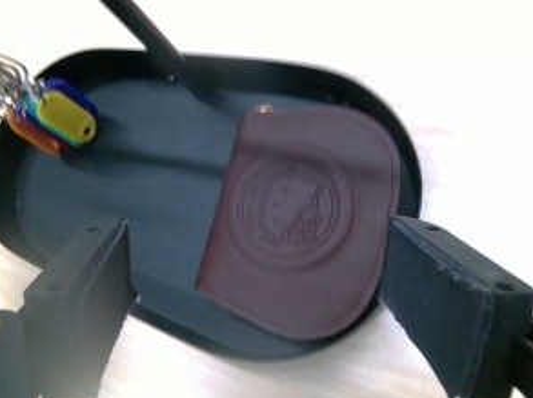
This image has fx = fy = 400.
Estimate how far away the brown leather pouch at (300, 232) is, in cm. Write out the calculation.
Physical span ≈ 10.6 cm
Opposite edges: (273, 332), (335, 107)
Span in the image = √((335 - 273)² + (332 - 107)²) = 233 px
Depth = focal length · physical span / span in the image = 400 · 10.6 / 233 = 18.2 cm
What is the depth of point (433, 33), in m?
0.21
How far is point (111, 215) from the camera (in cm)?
26.6
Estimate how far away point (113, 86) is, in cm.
29.7
